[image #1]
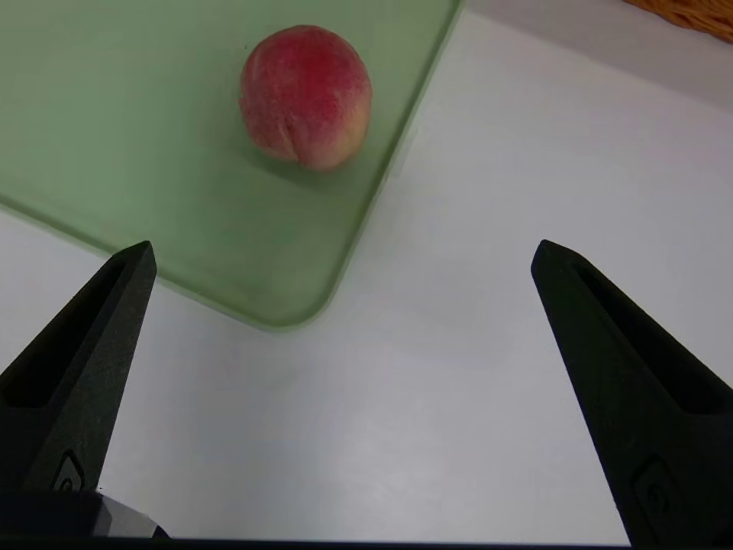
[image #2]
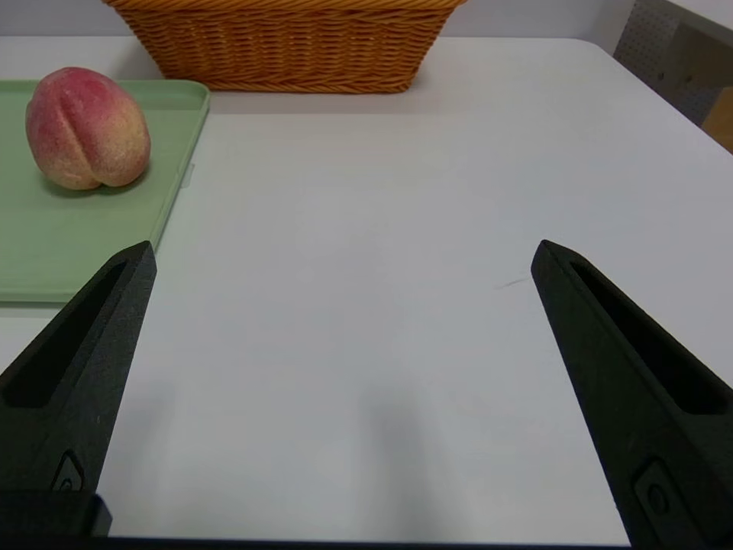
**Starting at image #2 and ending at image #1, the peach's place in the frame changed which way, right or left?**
right

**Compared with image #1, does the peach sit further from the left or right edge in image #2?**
right

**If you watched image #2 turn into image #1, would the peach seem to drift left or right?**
right

